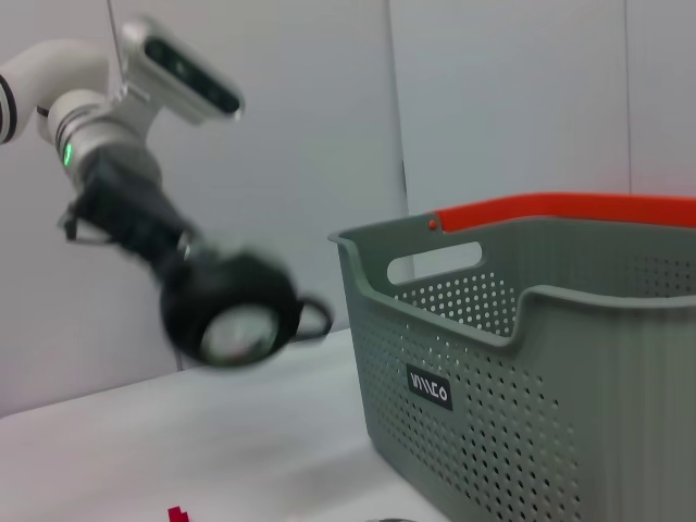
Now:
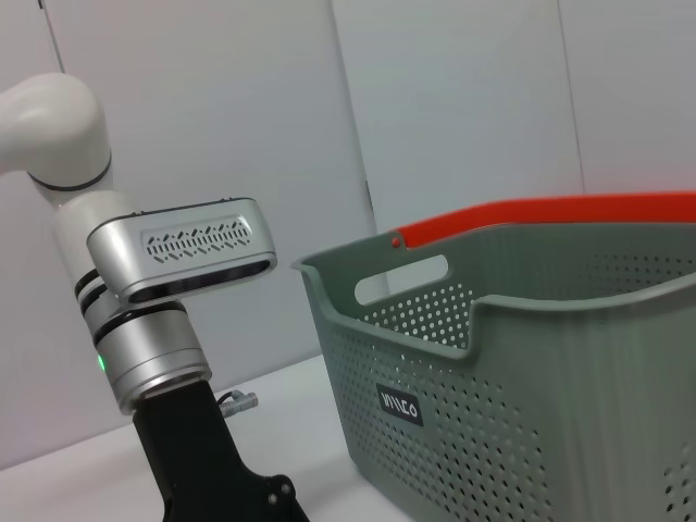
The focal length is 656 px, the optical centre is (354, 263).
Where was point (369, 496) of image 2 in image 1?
[385, 474]
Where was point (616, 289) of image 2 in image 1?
[653, 293]
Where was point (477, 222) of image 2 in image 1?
[517, 212]
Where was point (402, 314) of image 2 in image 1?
[432, 298]
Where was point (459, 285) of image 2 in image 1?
[491, 274]
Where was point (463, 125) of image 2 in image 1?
[511, 113]
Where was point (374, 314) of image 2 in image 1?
[404, 295]
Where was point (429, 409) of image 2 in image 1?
[460, 394]
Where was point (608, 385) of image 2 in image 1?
[656, 387]
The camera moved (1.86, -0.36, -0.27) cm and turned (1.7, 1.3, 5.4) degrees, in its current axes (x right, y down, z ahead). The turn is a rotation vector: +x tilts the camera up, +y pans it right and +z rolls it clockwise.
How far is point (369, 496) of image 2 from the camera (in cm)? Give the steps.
Match in image 1: (385, 474)
Lens distortion: small
With the camera's turn undone = (385, 474) rotated by (-1.7, -1.3, -5.4) degrees = (391, 492)
Disparity in x = 391 - 369 = 22 px
Pixels from centre = 391 - 354 = 37 px
Depth = (focal length × move right - pixels from centre × move ahead) / disparity = (656 × 1.86 - 37 × (-0.27)) / 22 = (1220.16 - (-9.99)) / 22 = 1230.15 / 22 = 55.9 cm
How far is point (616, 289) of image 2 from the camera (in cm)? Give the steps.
Match in image 1: (653, 293)
Lens distortion: small
With the camera's turn undone = (653, 293) rotated by (-1.7, -1.3, -5.4) degrees = (638, 285)
Disparity in x = 638 - 616 = 22 px
Pixels from centre = 638 - 354 = 284 px
Depth = (focal length × move right - pixels from centre × move ahead) / disparity = (656 × 1.86 - 284 × (-0.27)) / 22 = (1220.16 - (-76.68)) / 22 = 1296.84 / 22 = 58.9 cm
